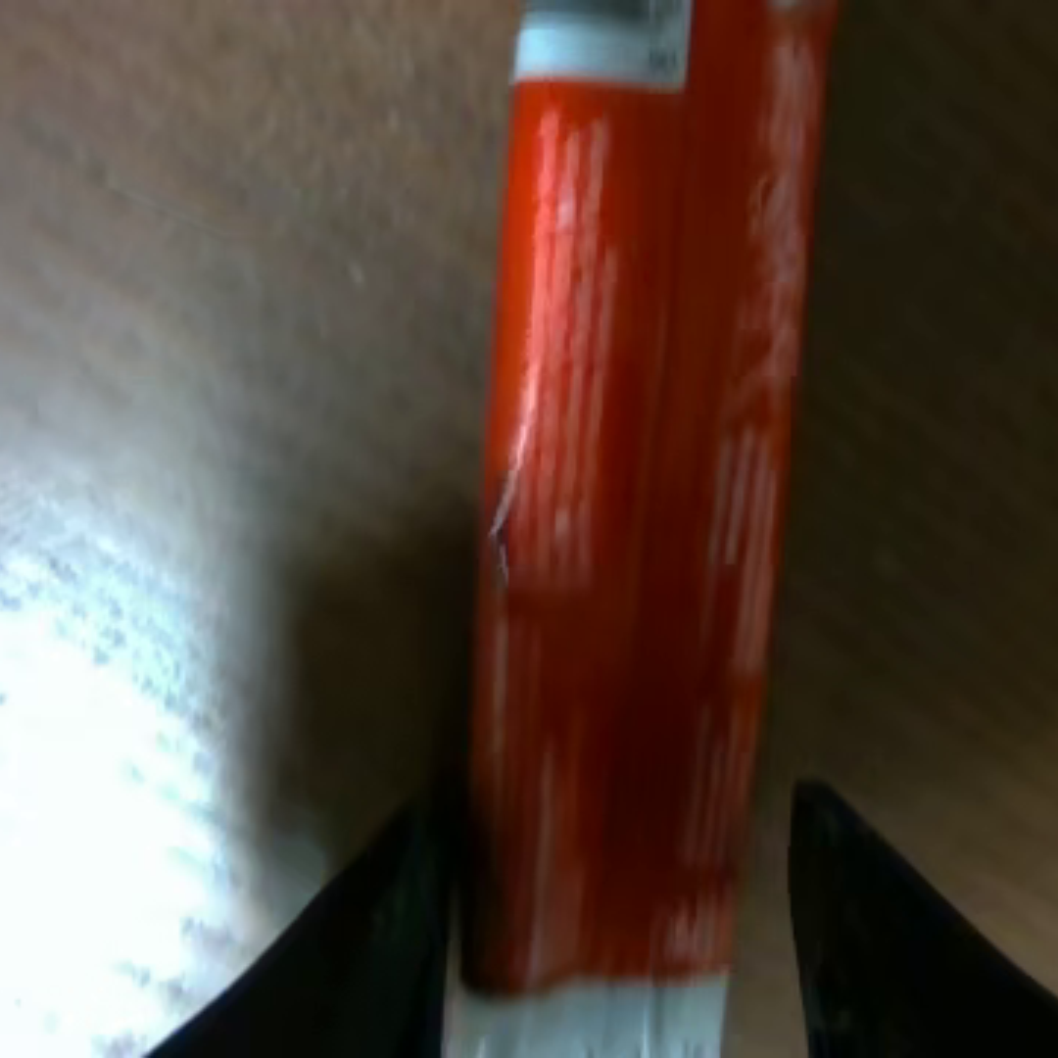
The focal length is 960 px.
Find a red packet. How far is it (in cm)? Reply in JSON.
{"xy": [671, 86], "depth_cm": 7.3}
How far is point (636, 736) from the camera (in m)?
0.084
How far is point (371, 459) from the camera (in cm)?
8.9
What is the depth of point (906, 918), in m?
0.068
